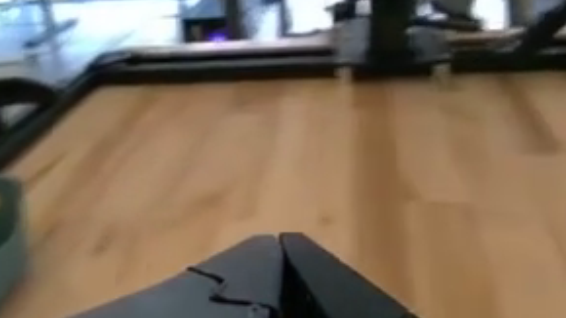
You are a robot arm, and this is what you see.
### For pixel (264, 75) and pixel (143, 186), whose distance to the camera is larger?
pixel (264, 75)

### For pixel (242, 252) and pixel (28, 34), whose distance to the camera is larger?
pixel (28, 34)

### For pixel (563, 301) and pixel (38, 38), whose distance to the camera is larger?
pixel (38, 38)

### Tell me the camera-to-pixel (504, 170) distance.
514 mm

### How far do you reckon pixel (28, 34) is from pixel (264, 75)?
4240 mm

